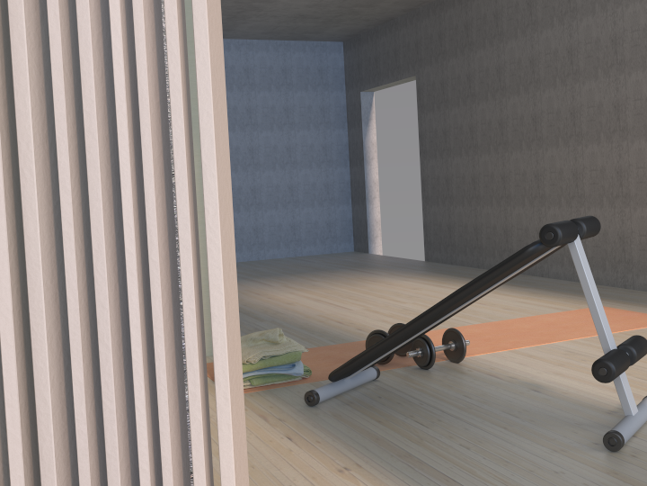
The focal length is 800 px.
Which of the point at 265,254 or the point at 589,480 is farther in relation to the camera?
the point at 265,254

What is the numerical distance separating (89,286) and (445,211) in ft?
25.3

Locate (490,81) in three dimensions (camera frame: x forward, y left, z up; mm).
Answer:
(7426, -1573, 1522)

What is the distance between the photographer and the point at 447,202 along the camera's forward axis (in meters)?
8.31

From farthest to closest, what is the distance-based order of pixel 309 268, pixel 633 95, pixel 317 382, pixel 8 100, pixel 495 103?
1. pixel 309 268
2. pixel 495 103
3. pixel 633 95
4. pixel 317 382
5. pixel 8 100

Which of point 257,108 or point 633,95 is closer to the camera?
point 633,95

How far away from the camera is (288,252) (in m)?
10.2

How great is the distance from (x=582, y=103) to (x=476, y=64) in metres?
1.57

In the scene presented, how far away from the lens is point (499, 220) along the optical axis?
24.6 ft

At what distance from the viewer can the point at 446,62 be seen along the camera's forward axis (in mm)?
8109

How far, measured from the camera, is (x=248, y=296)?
22.4ft

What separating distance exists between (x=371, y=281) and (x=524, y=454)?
4755 millimetres

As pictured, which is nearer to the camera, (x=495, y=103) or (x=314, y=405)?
(x=314, y=405)

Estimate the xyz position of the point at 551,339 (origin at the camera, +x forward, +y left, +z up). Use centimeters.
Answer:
(437, -125, -53)

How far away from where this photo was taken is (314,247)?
10382mm

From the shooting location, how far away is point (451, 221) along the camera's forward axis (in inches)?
326

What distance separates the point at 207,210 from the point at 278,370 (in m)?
2.93

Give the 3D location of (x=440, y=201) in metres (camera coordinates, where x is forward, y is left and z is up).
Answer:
(8.44, -1.25, 0.45)

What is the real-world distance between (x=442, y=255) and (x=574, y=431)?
18.7 ft

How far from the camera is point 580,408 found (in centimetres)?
310

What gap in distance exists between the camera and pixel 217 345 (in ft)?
2.81

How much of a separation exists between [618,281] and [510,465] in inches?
155

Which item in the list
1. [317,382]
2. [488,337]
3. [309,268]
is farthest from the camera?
[309,268]
